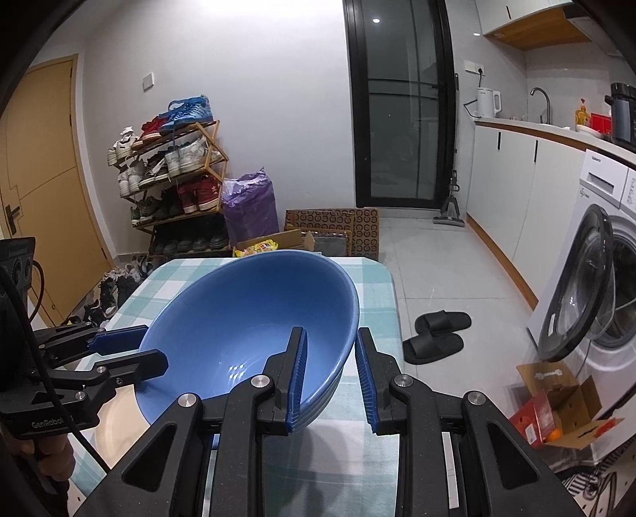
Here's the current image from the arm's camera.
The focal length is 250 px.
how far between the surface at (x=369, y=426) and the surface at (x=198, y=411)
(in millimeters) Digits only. 273
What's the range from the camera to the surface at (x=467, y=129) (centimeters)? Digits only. 137.6
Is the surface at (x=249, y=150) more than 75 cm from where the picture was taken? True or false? true
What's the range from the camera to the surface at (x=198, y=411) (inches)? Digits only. 2.5
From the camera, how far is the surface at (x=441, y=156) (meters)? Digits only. 1.566
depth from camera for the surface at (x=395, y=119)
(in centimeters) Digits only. 147.0
